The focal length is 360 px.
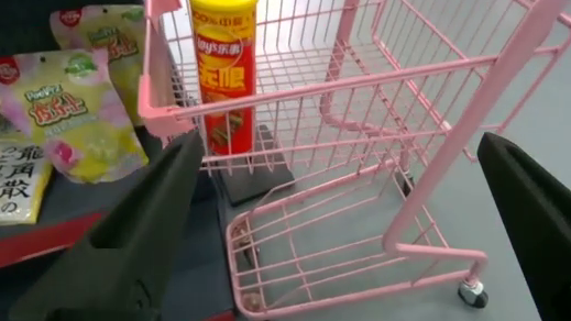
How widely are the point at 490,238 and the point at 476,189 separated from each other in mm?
177

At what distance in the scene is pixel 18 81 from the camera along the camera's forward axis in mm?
516

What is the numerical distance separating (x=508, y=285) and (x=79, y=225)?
3.552 ft

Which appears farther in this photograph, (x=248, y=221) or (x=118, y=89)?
(x=248, y=221)

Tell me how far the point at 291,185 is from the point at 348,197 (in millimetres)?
191

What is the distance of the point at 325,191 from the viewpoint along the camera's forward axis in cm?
116.1

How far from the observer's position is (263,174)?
120.1 cm

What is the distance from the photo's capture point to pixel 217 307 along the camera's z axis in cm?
85.1

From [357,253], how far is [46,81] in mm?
841

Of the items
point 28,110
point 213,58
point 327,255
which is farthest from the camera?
point 327,255

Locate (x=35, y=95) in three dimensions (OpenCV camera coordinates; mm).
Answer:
(-340, -90, 517)

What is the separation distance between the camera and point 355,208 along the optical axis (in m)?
1.137

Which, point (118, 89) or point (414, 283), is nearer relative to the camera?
point (118, 89)

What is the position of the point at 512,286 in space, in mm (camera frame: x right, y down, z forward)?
(653, 364, 1004)

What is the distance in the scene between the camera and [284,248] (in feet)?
3.472

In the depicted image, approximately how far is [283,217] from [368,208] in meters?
0.271

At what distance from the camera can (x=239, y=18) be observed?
35.2cm

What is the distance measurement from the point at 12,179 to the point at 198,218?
0.459 m

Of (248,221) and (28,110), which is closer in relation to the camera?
(28,110)

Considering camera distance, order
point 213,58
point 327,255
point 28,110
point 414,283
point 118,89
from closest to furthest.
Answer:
point 213,58 → point 28,110 → point 118,89 → point 414,283 → point 327,255

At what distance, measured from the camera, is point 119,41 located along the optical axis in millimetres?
615

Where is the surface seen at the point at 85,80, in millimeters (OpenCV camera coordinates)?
(-270, -108, 507)

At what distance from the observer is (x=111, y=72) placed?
2.078 feet
